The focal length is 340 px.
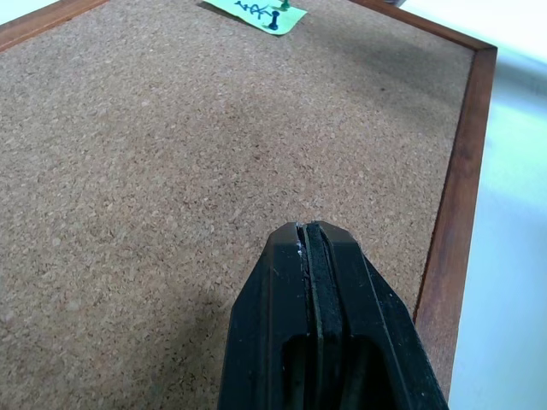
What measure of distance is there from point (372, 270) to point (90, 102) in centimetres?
17.5

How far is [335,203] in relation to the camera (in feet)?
0.550

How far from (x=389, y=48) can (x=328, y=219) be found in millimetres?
181

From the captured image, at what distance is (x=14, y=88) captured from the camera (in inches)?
6.94

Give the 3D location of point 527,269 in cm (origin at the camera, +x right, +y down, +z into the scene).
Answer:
(12.7, 3.1, 16.6)

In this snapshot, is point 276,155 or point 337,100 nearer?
point 276,155

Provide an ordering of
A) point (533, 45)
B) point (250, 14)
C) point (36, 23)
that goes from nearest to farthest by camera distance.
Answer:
point (36, 23)
point (250, 14)
point (533, 45)

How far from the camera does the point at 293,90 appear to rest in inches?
8.44

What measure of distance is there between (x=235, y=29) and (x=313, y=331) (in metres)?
0.242

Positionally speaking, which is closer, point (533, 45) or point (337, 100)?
point (337, 100)

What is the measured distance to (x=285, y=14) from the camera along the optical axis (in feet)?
0.881

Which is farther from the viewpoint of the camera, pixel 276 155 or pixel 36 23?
pixel 36 23

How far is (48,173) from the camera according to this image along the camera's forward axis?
0.492 ft

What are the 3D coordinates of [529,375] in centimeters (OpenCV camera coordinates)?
(10.4, 6.9, 13.6)

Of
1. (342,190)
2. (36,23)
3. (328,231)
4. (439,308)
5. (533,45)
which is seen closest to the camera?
(328,231)

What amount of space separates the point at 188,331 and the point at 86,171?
3.50 inches

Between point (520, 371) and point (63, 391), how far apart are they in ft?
0.560

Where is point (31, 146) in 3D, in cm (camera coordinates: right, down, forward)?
(-11.4, -2.9, 15.7)

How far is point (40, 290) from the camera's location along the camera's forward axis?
0.398ft

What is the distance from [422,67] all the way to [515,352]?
0.672 feet

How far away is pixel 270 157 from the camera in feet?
0.583

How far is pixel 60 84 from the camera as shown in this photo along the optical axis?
7.23 inches

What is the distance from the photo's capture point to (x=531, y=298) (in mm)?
157
